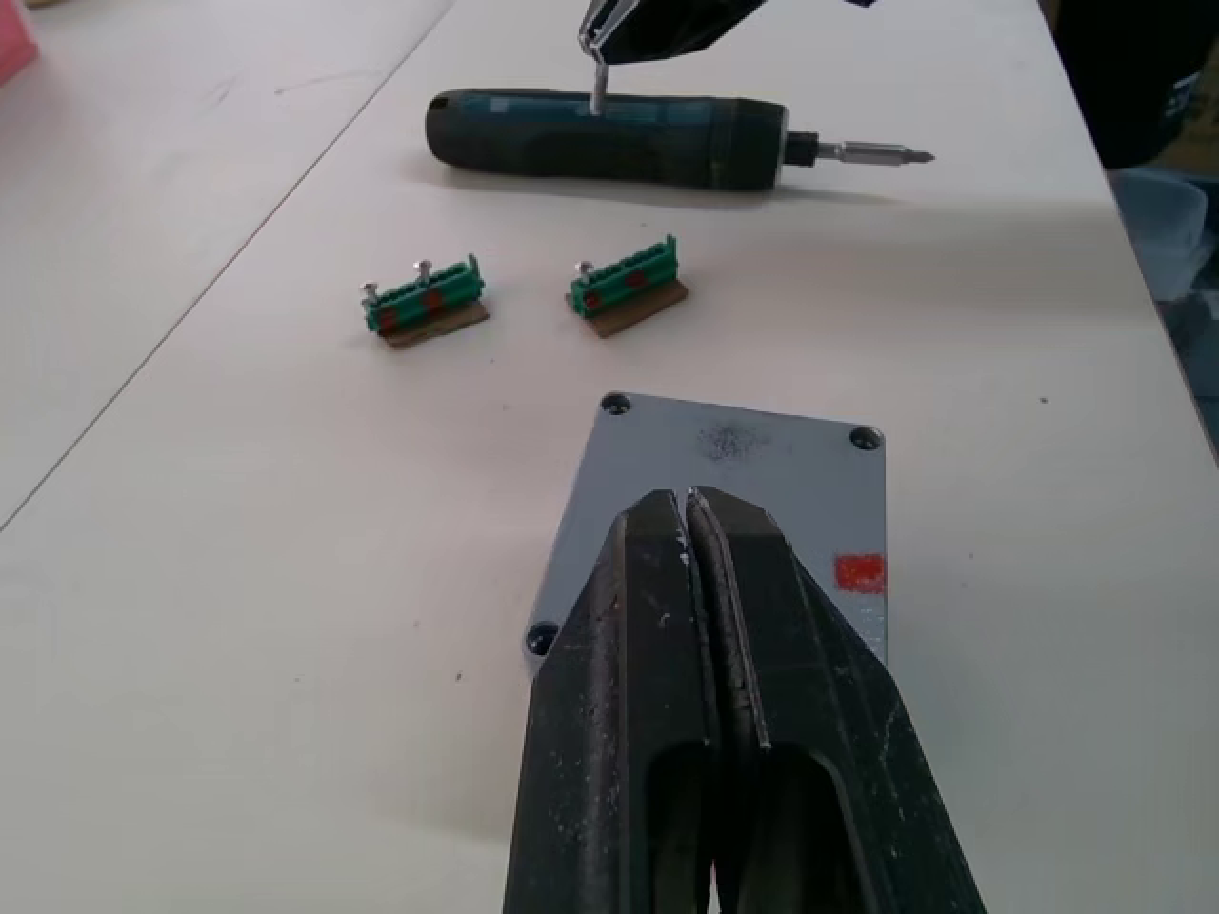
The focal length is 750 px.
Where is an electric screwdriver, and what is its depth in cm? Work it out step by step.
Position in the image: (726, 143)
Edge pixels: (425, 127), (931, 155)
Apparent span = √((931 - 425)² + (155 - 127)²) = 507 px
Actual span ≈ 23.9 cm
Distance = focal length × actual span / apparent span = 750 × 23.9 / 507 = 35.4 cm
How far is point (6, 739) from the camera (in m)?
0.20
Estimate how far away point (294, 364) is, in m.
0.29
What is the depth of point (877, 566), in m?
0.15
